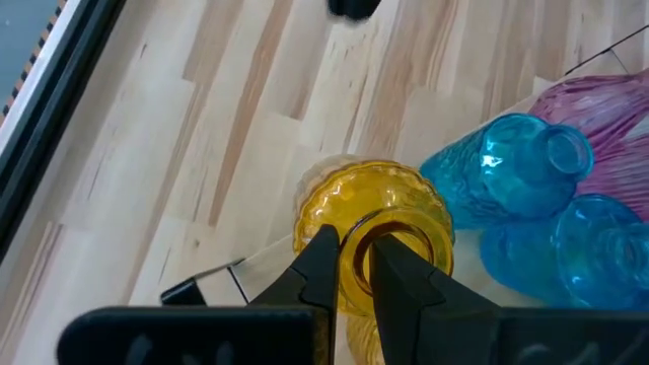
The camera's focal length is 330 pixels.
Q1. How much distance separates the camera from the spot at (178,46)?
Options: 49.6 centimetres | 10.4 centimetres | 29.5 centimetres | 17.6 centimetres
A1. 29.5 centimetres

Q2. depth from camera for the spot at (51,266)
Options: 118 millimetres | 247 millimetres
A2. 247 millimetres

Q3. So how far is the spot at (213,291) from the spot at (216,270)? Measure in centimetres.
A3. 1.7 centimetres

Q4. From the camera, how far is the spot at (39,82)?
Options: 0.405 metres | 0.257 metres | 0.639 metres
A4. 0.257 metres

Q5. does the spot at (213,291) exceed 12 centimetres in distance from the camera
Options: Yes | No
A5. Yes

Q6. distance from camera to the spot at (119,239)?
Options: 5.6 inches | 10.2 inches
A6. 10.2 inches

